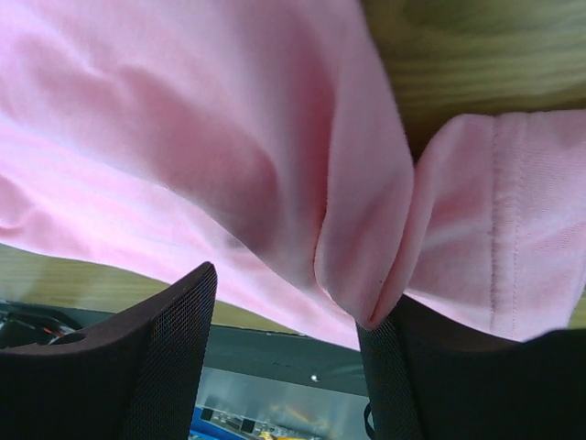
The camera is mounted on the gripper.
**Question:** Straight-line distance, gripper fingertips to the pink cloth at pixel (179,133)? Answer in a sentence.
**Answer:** The gap from the gripper tips to the pink cloth at pixel (179,133) is around 6.7cm.

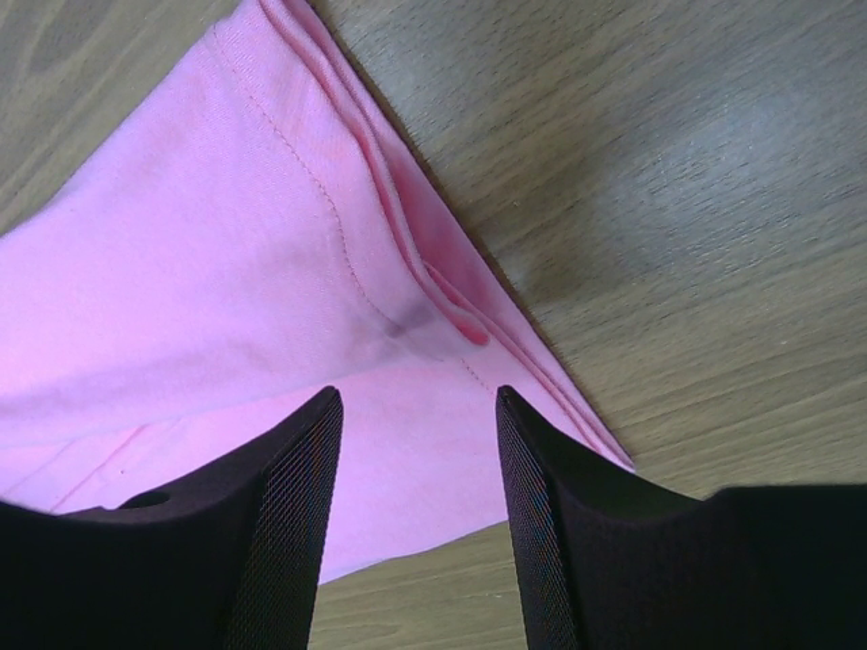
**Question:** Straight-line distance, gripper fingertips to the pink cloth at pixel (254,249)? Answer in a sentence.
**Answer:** The gap from the gripper tips to the pink cloth at pixel (254,249) is around 7.9cm.

